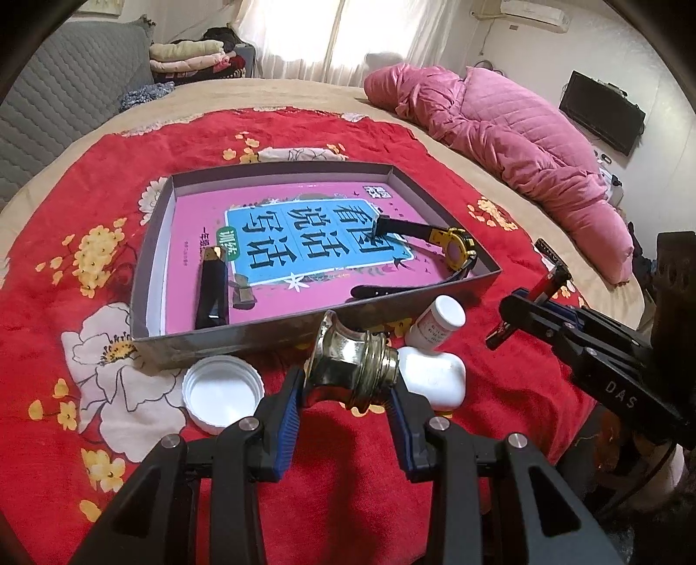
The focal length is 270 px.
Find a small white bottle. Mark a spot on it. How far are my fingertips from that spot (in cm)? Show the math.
Where the fingertips would meet: pixel (344, 373), depth ≈ 13.1 cm
Small white bottle: pixel (437, 322), depth ≈ 17.3 cm
Forward = object depth - fingertip depth = 17.3 - 13.1 = 4.2 cm
Right of the fingertips ≈ 6.3 cm
Down from the fingertips ≈ -2.3 cm
Distance = sqrt(forward^2 + right^2 + down^2) = sqrt(4.2^2 + 6.3^2 + (-2.3)^2) = 7.9 cm
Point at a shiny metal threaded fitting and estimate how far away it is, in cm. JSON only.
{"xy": [353, 365], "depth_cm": 9.5}
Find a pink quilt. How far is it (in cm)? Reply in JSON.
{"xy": [500, 139], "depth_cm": 58.1}
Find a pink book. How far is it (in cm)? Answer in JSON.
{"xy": [279, 230], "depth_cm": 24.2}
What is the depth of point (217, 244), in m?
0.217
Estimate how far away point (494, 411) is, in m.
0.170
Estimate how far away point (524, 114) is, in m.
0.610
